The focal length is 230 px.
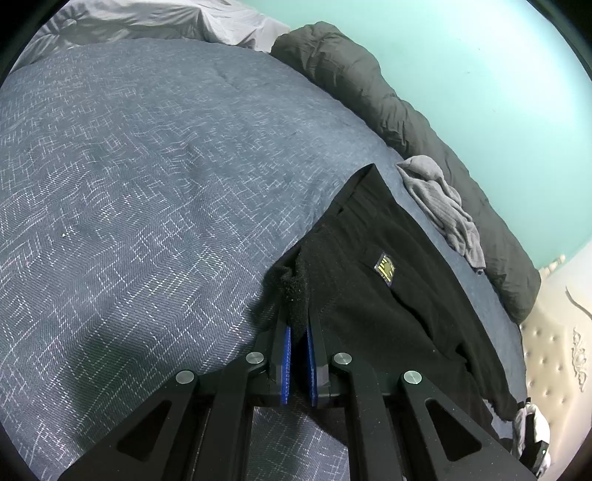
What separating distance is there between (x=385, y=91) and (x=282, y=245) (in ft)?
2.597

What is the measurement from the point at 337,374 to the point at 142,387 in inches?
3.55

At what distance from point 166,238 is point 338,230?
151 millimetres

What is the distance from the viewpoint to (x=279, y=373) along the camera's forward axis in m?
0.071

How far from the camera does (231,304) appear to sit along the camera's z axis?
0.129m

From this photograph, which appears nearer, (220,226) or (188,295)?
(188,295)

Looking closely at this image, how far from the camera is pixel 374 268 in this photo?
0.693 ft

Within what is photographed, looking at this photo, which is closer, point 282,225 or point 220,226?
point 220,226

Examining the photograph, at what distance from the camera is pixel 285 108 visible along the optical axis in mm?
368

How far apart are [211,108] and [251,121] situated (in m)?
0.058

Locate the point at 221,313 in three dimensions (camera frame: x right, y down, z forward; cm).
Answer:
(-4.3, 3.5, 12.3)

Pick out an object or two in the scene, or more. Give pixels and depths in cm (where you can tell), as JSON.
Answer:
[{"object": "dark grey duvet", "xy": [370, 92], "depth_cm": 60.1}, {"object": "quilted headboard", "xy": [551, 351]}, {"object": "blue patterned bed cover", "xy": [147, 166], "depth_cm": 13.5}, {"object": "small yellow label", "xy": [384, 268], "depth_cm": 22.1}, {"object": "crumpled grey garment", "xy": [440, 207], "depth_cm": 51.4}, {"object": "black fleece garment", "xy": [389, 296], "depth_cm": 20.6}]

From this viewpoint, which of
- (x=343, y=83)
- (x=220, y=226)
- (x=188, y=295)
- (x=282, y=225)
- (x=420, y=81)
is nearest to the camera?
(x=188, y=295)

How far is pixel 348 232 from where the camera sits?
8.66 inches

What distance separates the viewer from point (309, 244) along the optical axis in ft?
0.598

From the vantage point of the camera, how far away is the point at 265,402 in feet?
0.210

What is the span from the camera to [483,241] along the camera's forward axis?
2.400 feet

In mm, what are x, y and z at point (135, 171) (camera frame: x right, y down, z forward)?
(-115, -57, 126)
